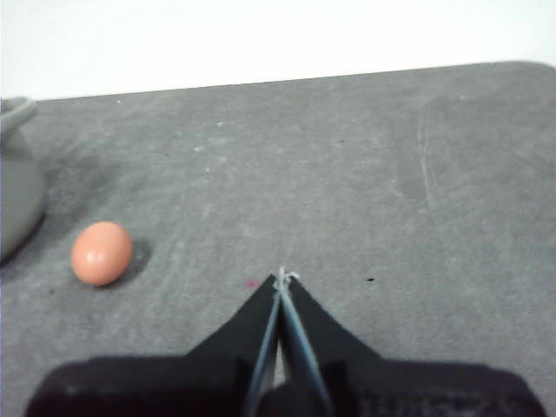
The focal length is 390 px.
Would you say the pot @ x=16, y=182 is left or right of the gripper?
Options: left | right

left

How much distance separates the camera from the egg?
Options: 83cm | 29cm | 58cm | 41cm

29cm

Must the jaws be moved left so they line up with the egg?
Options: Yes | No

Yes

From the fingertips, how far forward (along the gripper axis) is the pot?
Options: 20cm | 13cm

20cm

